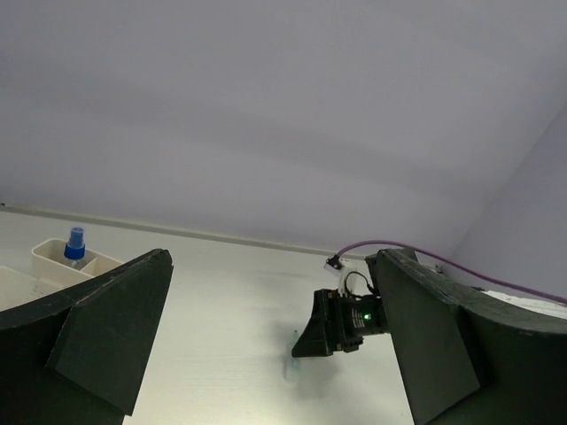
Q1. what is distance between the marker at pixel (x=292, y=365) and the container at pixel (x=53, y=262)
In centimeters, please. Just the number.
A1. 39.1

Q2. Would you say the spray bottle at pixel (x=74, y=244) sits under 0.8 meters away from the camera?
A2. Yes

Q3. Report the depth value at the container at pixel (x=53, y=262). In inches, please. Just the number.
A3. 16.3

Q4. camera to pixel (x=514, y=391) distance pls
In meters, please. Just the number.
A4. 0.063

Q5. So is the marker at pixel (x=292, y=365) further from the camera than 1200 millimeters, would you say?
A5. No

